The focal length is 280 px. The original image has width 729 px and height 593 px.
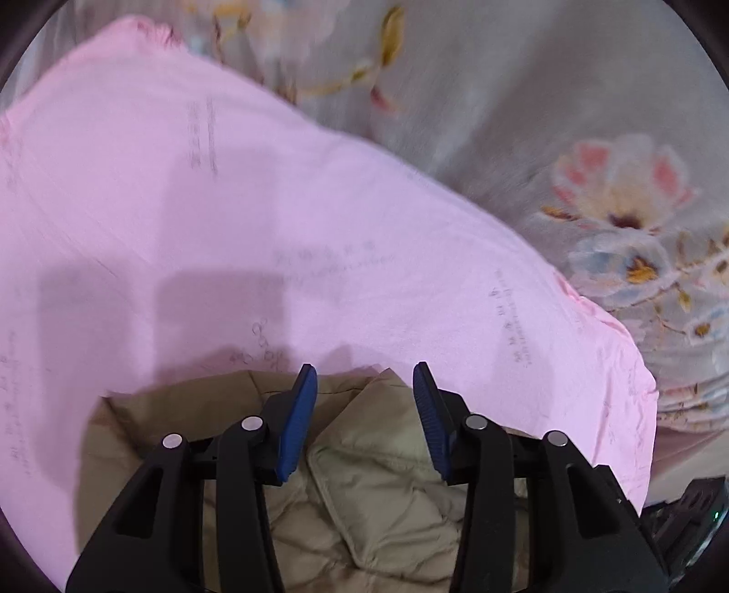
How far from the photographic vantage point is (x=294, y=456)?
7.5cm

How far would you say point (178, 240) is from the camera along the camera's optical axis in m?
0.15

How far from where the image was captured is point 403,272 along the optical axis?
230 mm

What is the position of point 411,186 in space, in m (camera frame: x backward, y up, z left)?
(-0.277, 0.115, -0.049)

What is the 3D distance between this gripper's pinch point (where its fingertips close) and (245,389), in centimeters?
6.5

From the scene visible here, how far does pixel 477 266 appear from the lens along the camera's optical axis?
0.26 meters

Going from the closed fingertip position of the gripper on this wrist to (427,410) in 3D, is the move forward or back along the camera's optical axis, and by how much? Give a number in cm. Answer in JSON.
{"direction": "back", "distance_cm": 3.6}

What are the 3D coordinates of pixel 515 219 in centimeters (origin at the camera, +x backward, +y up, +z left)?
(-31.9, 10.1, -19.8)

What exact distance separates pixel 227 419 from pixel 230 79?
322mm

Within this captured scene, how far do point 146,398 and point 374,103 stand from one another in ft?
1.05

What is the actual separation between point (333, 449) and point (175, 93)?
31.6 centimetres

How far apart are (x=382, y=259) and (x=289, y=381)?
0.12m

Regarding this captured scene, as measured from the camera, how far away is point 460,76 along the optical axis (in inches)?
7.57

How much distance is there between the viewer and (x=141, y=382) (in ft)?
0.38

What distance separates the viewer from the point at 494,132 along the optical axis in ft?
0.76

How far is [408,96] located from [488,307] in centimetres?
22.6

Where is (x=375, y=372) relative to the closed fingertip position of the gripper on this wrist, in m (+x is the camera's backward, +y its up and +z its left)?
(-0.058, -0.018, -0.008)

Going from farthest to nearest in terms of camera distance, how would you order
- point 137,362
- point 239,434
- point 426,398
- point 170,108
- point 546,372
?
point 546,372
point 170,108
point 137,362
point 426,398
point 239,434

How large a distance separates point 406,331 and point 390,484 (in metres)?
0.11

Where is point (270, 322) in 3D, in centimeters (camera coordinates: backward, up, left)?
(-17.2, -1.7, 6.0)

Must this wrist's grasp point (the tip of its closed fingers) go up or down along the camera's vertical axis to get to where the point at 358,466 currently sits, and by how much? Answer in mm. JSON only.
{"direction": "down", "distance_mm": 57}

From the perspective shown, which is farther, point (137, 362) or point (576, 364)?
point (576, 364)

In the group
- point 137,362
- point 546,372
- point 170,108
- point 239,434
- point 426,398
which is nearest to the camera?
point 239,434

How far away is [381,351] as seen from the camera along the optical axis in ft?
0.65

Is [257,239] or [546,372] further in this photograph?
[546,372]

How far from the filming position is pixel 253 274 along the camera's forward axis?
17.7 cm

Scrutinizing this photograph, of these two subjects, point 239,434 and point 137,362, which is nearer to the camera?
point 239,434
